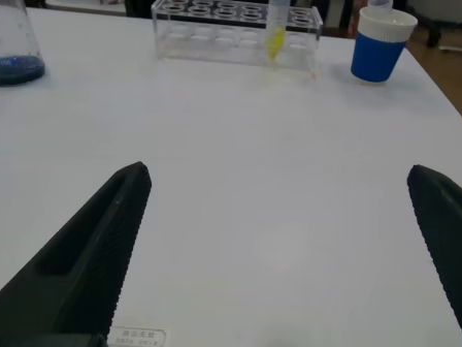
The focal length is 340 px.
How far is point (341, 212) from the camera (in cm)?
30.3
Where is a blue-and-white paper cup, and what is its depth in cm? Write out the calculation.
Pixel: (384, 29)
Opposite edges: (356, 41), (403, 49)
Span in pixels = √((403 - 356)² + (49 - 41)²) = 48 px
True span ≈ 6.4 cm
Depth = focal length × true span / span in pixels = 340 × 6.4 / 48 = 45.3 cm
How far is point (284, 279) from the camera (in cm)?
24.8
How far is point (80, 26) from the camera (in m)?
0.57
